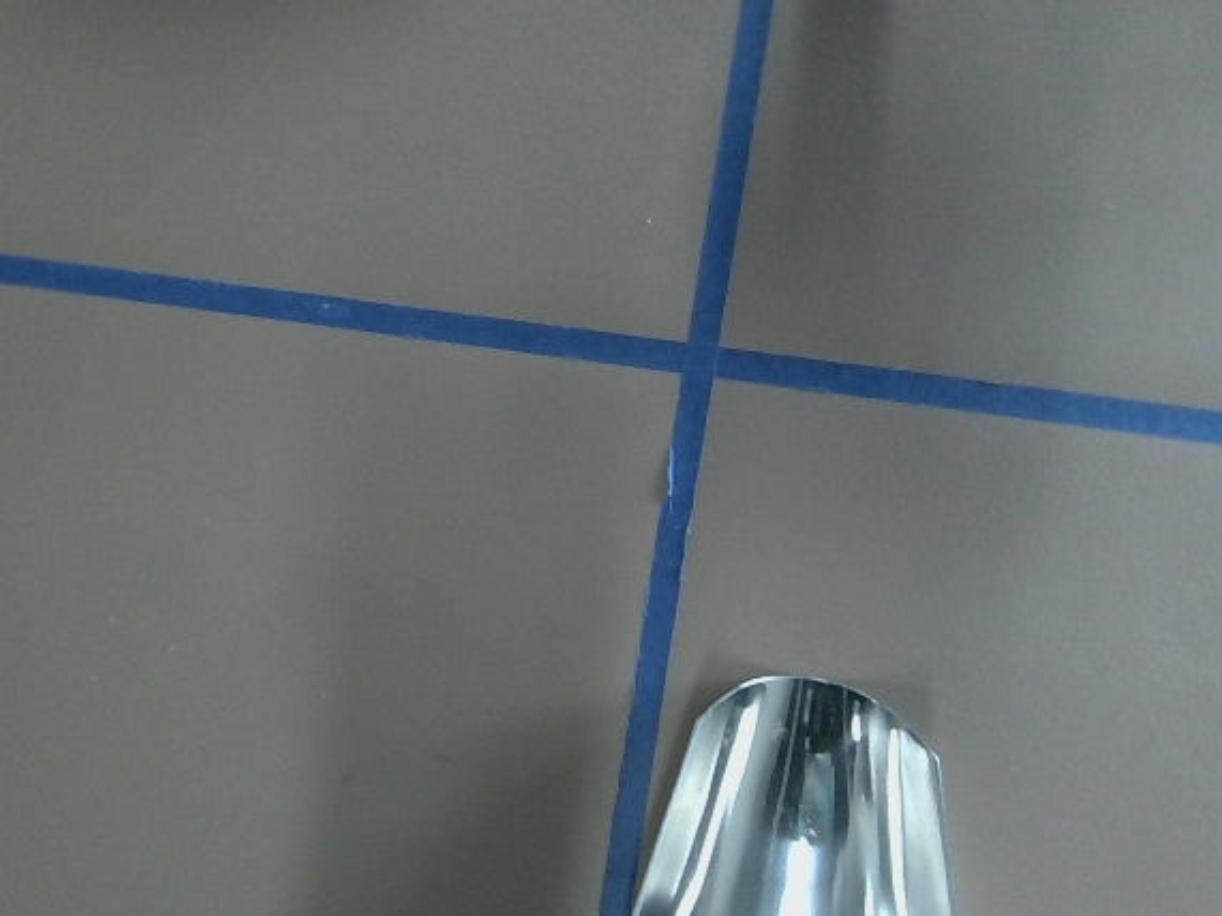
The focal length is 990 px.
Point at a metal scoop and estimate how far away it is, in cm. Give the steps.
Pixel: (792, 899)
Endpoints: (653, 851), (942, 851)
Size in pixels = 942 - 653 = 289 px
Actual size ≈ 8.5 cm
Depth = focal length * actual size / size in pixels = 990 * 8.5 / 289 = 29.1 cm
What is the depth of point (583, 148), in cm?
31.6
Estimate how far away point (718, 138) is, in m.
0.311
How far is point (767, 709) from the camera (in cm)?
30.1
